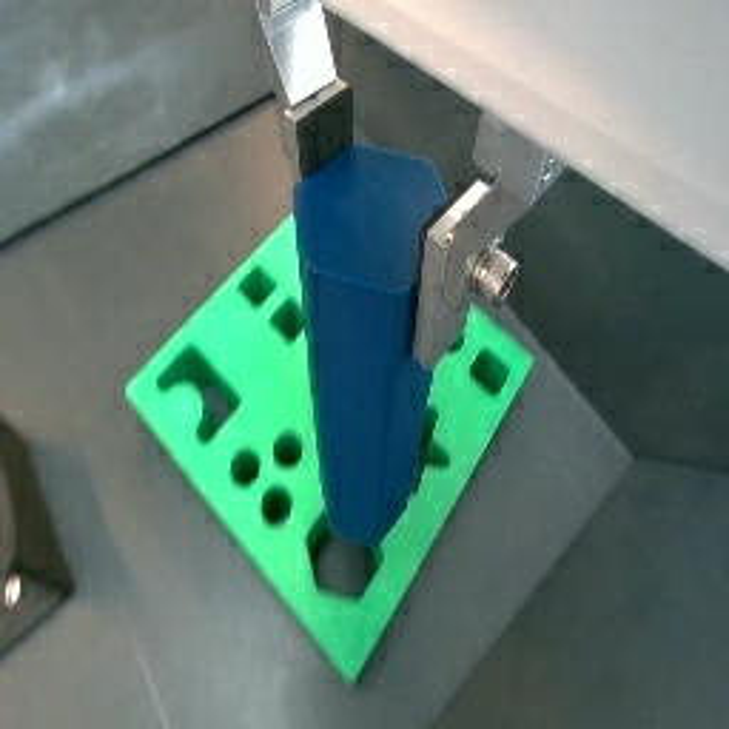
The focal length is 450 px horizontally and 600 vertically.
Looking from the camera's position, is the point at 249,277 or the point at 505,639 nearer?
the point at 505,639

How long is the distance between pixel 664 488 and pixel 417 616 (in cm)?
20.8

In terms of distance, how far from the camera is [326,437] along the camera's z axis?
167mm

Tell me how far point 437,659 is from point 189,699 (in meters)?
0.175

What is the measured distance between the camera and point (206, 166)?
1.645 feet

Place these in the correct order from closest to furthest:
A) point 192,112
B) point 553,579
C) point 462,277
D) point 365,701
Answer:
1. point 462,277
2. point 365,701
3. point 553,579
4. point 192,112

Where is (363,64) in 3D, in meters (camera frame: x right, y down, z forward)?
(0.008, -0.251, 0.492)

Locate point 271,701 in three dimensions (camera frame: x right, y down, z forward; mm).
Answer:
(-58, 176, 305)

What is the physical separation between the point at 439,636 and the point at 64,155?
0.501 metres

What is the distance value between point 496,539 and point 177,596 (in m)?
0.248

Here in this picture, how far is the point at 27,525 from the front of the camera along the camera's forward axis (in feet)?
0.988

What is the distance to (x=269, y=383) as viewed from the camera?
0.343 m

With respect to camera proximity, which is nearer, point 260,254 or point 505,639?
point 505,639

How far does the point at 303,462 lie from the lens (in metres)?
0.320

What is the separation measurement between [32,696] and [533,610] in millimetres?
355

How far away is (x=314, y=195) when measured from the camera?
0.436 ft

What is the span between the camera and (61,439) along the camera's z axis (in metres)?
0.372

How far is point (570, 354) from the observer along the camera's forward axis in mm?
402

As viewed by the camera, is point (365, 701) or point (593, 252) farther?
point (593, 252)

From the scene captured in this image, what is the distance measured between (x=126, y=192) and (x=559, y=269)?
1.464ft

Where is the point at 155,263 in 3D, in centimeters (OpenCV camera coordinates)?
(-20.3, -7.6, 44.6)

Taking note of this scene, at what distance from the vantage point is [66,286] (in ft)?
1.418

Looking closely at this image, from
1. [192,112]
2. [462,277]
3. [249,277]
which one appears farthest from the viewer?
[192,112]
